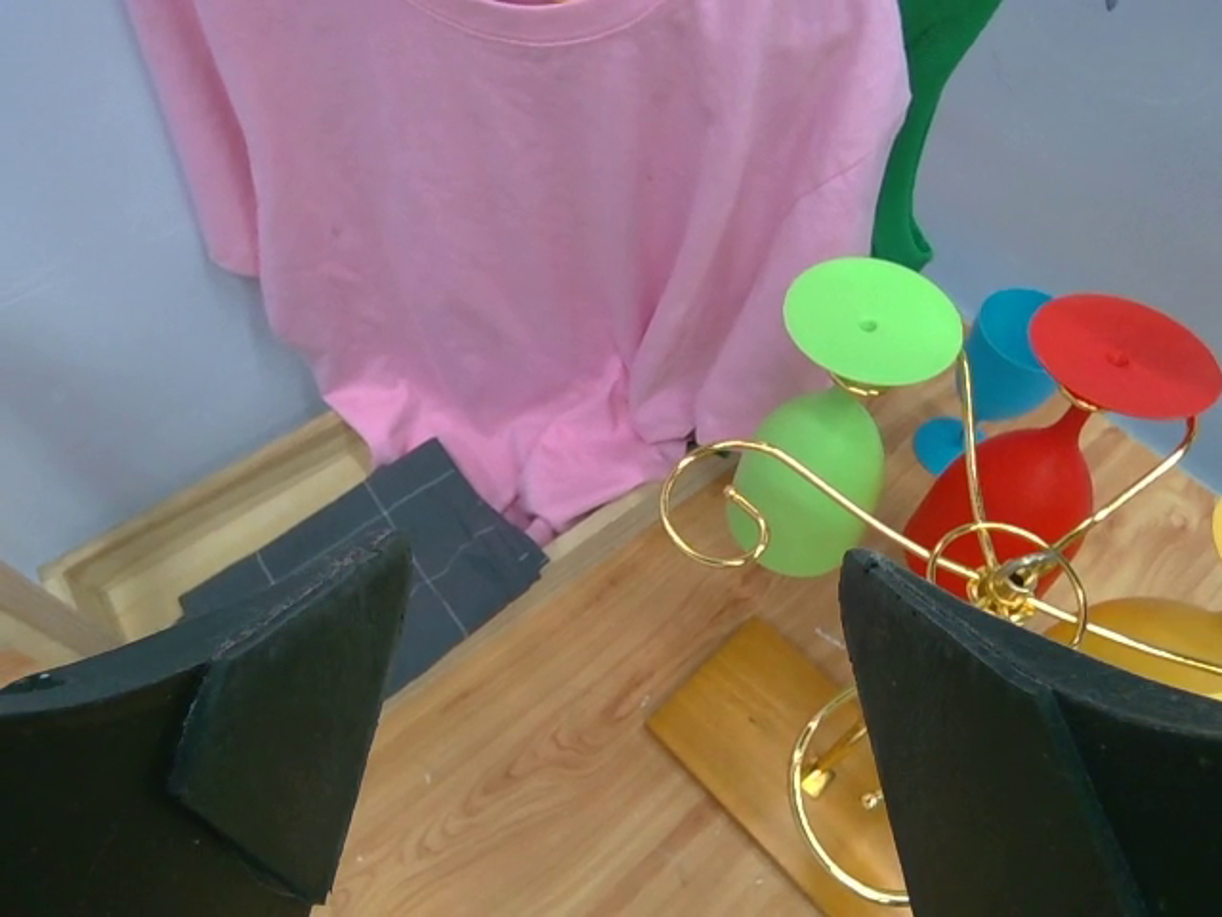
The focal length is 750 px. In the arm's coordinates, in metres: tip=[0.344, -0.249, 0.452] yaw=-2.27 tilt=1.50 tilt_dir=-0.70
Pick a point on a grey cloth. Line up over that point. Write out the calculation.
Grey cloth: pixel (472, 562)
Where the gripper would land: (617, 868)
Offset right in the picture ≈ -0.109 m
Offset up in the picture ≈ 0.183 m
Picture right, in the arm's axes = (cos(yaw), sin(yaw)) = (cos(-2.27), sin(-2.27)) = (-0.644, -0.765)
Picture up, in the arm's axes = (-sin(yaw), cos(yaw)) = (0.765, -0.644)
Move = offset right × picture right + offset up × picture up = -0.109 × (-0.644, -0.765) + 0.183 × (0.765, -0.644) = (0.210, -0.034) m
Target = tip + move = (0.344, -0.249) + (0.210, -0.034) = (0.554, -0.283) m
Distance to move = √(0.210² + (-0.034)²) = 0.213 m
Lined up before moving (within 0.02 m)? 0.213 ≥ 0.02, so no
